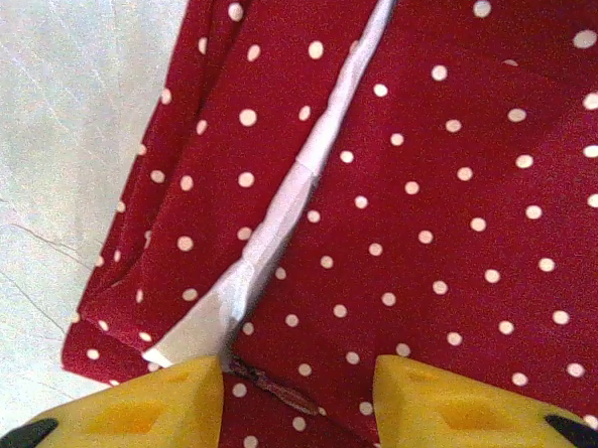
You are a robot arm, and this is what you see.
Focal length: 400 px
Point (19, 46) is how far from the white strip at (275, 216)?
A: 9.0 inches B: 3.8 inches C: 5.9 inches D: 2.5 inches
B

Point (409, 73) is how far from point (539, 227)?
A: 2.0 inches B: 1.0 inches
A

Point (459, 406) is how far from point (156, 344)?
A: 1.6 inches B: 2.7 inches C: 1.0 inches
B

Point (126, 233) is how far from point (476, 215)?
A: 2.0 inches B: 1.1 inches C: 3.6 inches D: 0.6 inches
C

